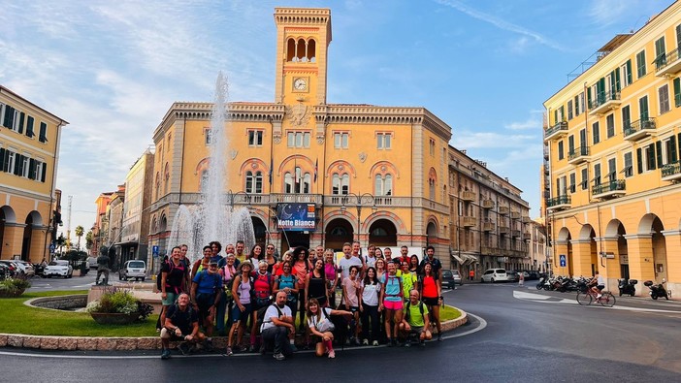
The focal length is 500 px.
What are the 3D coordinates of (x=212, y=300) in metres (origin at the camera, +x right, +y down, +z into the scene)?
(-2.64, 2.25, 10.38)

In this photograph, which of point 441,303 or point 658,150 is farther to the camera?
point 658,150

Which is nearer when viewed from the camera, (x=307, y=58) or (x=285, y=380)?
(x=285, y=380)

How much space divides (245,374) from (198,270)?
3.48 metres

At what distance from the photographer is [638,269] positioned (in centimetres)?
3012

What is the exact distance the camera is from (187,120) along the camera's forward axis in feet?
153

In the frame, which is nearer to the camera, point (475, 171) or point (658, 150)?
point (658, 150)

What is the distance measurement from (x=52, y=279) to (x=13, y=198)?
25.9 feet

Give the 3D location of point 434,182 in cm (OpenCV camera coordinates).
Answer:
(911, -85, 4878)

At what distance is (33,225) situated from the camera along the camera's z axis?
44.0 meters

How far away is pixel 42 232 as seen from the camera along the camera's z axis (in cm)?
4462

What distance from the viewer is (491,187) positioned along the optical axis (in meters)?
71.1

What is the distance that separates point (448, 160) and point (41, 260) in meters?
40.8

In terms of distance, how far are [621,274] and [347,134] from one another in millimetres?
24922

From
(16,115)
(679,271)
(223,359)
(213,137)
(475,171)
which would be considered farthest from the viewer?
(475,171)

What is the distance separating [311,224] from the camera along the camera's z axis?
43.6 metres

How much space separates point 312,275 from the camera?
35.1 ft

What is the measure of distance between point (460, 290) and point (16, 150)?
121ft

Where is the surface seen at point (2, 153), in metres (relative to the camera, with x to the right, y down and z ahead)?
(-26.40, -2.95, 39.16)

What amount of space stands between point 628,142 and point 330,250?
27416 mm

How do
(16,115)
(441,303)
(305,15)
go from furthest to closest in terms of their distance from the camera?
1. (305,15)
2. (16,115)
3. (441,303)

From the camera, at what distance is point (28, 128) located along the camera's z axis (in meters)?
42.4

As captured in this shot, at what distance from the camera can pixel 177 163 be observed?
45781mm
